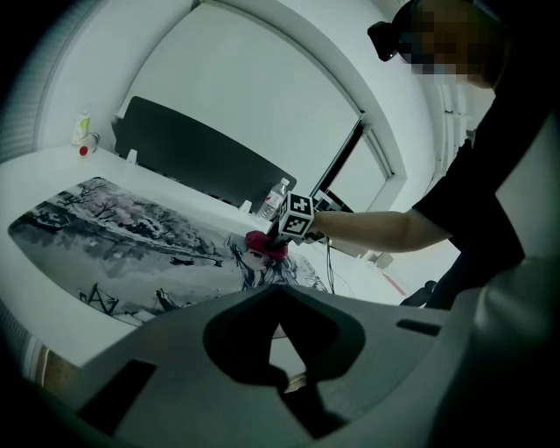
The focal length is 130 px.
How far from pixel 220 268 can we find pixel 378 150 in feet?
4.861

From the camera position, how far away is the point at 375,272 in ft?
3.824

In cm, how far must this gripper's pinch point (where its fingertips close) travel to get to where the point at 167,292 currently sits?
19.1

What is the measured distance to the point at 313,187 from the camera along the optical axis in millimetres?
917

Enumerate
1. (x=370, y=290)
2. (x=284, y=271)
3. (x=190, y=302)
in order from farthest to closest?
(x=370, y=290), (x=284, y=271), (x=190, y=302)

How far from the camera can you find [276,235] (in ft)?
1.420

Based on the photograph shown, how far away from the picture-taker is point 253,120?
0.582 metres

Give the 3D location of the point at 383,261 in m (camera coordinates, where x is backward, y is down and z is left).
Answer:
(-1.637, 0.597, -1.560)

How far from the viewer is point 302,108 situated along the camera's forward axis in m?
0.618

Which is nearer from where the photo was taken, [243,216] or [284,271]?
[284,271]

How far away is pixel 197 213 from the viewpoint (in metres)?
0.374

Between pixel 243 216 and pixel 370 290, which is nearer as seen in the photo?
pixel 243 216

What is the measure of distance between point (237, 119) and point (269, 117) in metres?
0.171

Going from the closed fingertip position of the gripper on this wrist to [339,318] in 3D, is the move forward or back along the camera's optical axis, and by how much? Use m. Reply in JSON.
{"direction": "back", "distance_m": 0.061}

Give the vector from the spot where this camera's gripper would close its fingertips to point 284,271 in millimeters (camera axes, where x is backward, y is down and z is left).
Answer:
(-273, 98, -8)

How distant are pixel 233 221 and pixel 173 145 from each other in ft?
1.230

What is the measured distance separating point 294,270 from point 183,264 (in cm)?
32.0

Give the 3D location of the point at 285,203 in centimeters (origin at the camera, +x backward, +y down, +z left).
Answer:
(-31.4, -4.3, -1.5)

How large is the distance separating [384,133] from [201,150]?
4.201 ft

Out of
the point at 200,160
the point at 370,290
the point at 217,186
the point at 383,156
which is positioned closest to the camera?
the point at 200,160

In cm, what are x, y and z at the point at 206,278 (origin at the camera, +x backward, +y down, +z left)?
(-21.8, 10.8, 13.8)

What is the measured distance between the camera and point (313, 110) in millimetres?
638

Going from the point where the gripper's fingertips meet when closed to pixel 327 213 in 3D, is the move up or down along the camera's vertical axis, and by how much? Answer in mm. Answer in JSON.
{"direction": "up", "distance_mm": 73}

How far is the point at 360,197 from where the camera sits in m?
1.218

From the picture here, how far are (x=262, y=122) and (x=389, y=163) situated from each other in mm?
1332

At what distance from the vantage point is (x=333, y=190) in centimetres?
105.3

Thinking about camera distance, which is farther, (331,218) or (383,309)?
(331,218)
